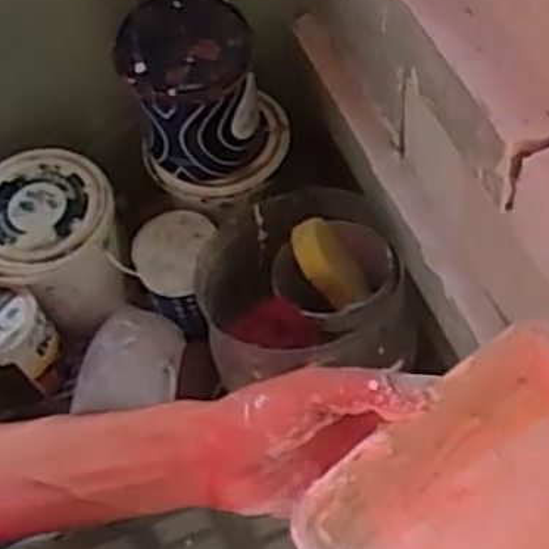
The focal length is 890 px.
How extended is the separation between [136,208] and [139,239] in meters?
0.23

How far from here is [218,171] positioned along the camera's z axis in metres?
1.10

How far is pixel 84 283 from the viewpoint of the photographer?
1132 mm

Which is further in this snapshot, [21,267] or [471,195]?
[21,267]

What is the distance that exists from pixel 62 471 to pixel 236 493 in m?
0.09

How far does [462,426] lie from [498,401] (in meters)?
0.02

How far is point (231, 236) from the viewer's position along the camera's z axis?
1.05m

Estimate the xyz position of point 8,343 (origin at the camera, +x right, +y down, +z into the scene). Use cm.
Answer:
(-30.7, 8.0, 105.6)

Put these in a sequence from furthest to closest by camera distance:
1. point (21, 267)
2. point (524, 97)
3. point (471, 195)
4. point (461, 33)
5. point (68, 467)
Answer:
point (21, 267) → point (471, 195) → point (461, 33) → point (524, 97) → point (68, 467)

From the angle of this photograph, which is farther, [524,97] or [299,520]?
[524,97]

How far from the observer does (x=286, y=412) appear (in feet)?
1.41

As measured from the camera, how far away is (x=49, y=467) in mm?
456

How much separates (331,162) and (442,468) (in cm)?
84.9

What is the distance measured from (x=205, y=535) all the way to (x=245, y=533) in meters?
0.06

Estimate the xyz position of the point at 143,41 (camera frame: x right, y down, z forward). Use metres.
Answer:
(-0.139, -0.248, 0.957)

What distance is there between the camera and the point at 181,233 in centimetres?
109.5

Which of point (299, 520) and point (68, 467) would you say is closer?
point (299, 520)

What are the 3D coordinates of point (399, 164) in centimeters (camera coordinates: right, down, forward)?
(14.3, -12.6, 100.7)

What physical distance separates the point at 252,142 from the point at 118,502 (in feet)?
2.27

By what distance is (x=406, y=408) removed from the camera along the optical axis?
42.0 centimetres

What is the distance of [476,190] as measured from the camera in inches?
35.72

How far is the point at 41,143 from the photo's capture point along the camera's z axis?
1.12 metres

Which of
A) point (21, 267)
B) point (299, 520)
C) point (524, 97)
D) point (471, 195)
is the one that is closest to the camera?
point (299, 520)
